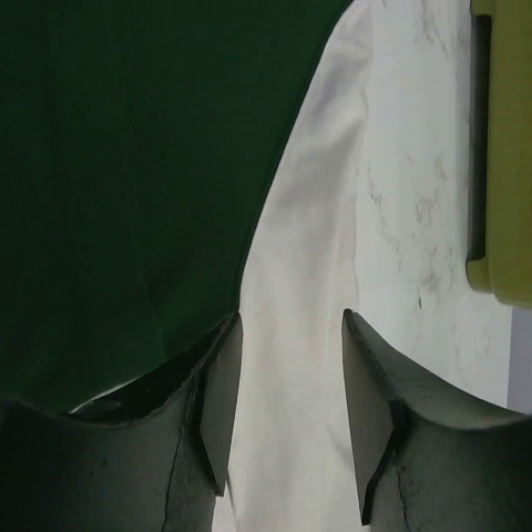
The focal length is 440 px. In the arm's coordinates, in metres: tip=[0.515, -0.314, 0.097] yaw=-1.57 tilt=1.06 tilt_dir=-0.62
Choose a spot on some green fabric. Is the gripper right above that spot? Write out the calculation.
Green fabric: pixel (112, 133)
Where the gripper would land: (185, 300)
Offset right in the image ≈ -0.032 m
Offset up in the image ≈ 0.068 m
Image right, in the arm's axes = (cos(yaw), sin(yaw)) = (cos(-1.57), sin(-1.57)) = (0.001, -1.000)
Image up, in the arm's axes = (-sin(yaw), cos(yaw)) = (1.000, 0.001)
Move = offset right × image right + offset up × image up = -0.032 × (0.001, -1.000) + 0.068 × (1.000, 0.001) = (0.068, 0.032) m
Target = tip + move = (0.515, -0.314) + (0.068, 0.032) = (0.583, -0.282) m
Length of the move = √(0.068² + 0.032²) = 0.075 m
Lined up (within 0.02 m)? 0.075 ≥ 0.02, so no
